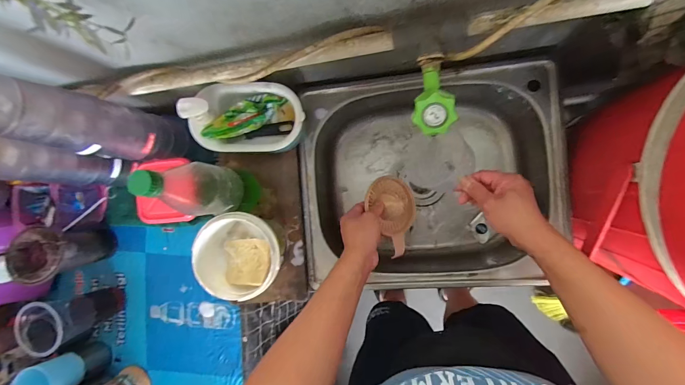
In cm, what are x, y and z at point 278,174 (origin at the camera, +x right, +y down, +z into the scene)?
(-12.2, -3.3, 61.0)

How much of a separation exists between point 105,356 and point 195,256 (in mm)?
457

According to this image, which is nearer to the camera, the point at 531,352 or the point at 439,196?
the point at 531,352

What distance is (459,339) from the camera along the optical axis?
59.0cm

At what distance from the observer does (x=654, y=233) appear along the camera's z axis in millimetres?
353

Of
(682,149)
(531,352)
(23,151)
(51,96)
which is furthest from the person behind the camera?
(531,352)

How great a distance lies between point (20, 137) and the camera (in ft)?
1.237

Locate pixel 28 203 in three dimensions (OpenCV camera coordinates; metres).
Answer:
(-0.594, 0.021, 0.621)

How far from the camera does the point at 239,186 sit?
20.02 inches

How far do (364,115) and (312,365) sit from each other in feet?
1.701

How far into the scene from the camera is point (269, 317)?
0.699 metres

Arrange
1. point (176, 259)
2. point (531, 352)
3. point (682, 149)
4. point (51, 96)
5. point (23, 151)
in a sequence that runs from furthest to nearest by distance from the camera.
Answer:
point (176, 259) → point (531, 352) → point (23, 151) → point (51, 96) → point (682, 149)

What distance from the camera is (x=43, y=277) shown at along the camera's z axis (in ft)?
1.834

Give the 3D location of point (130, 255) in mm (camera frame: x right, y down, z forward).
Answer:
(-460, 138, 704)

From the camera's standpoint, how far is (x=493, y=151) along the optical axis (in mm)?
685

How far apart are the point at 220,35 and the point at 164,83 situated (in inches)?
4.61

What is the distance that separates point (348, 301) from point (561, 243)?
0.279m

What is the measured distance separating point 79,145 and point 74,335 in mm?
455

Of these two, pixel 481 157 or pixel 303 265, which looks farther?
pixel 481 157

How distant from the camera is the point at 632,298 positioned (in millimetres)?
320

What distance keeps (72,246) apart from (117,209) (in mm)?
119

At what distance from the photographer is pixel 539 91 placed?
0.548m

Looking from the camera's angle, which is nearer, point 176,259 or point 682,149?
point 682,149
